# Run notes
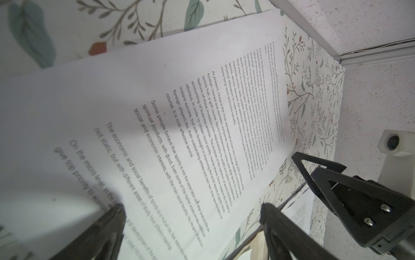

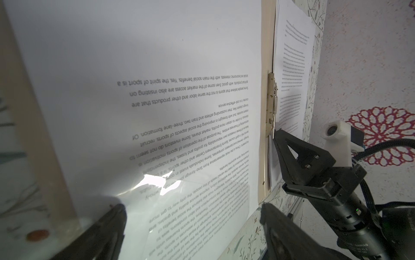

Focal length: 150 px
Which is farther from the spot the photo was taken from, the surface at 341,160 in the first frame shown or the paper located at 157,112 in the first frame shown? surface at 341,160 in the first frame shown
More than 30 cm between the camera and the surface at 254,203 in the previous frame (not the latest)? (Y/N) N
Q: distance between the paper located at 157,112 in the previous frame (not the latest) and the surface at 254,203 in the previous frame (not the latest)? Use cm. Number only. 18.8
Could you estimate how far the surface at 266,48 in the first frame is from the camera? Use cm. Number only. 18.5
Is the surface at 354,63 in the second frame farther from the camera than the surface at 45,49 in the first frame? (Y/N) Y
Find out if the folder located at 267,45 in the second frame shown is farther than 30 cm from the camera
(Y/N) N
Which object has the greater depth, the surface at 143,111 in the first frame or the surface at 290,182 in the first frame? surface at 290,182 in the first frame
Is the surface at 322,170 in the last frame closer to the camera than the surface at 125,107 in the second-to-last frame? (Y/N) N
